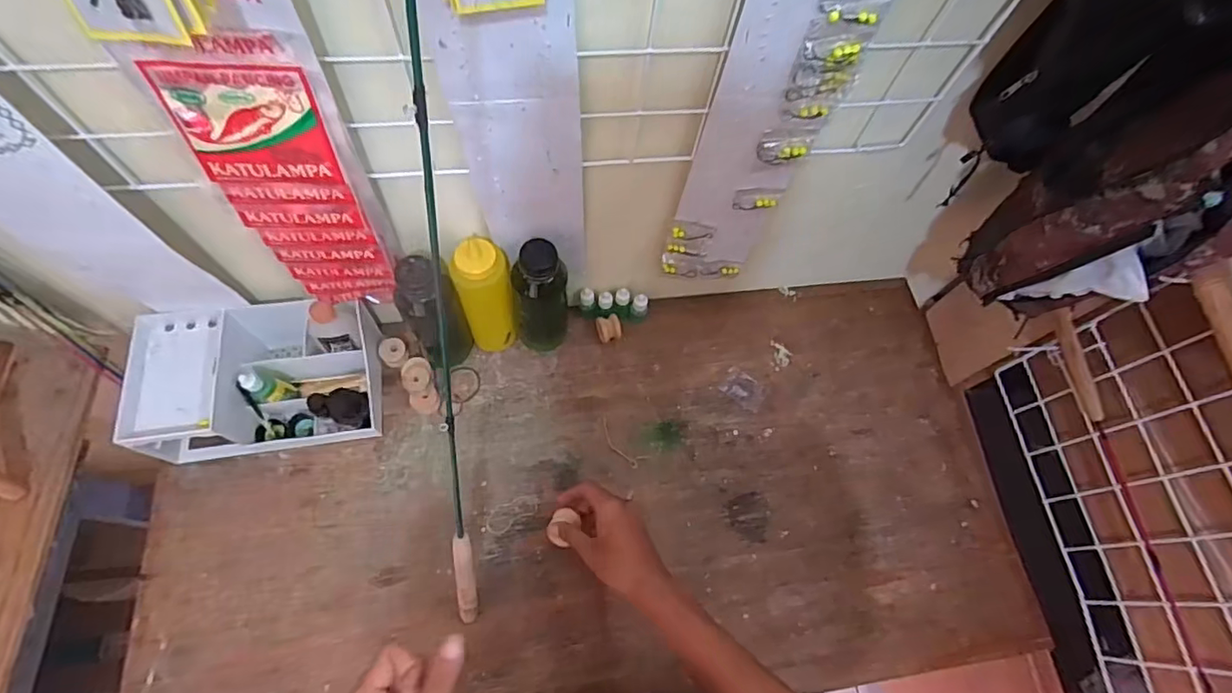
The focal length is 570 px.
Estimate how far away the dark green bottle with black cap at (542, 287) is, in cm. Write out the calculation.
Edge pixels: (539, 237), (539, 350)
Physical size ≈ 13.5 cm
Size in the image = 350 − 237 = 113 px
Distance from the camera = focal length × physical size ÷ size in the image = 570 × 13.5 ÷ 113 = 68.1 cm
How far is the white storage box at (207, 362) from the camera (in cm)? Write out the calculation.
Edge pixels: (119, 393), (382, 370)
Physical size ≈ 30.3 cm
Size in the image = √((382 − 119)² + (393 − 370)²) = 264 px
Distance from the camera = focal length × physical size ÷ size in the image = 570 × 30.3 ÷ 264 = 65.4 cm
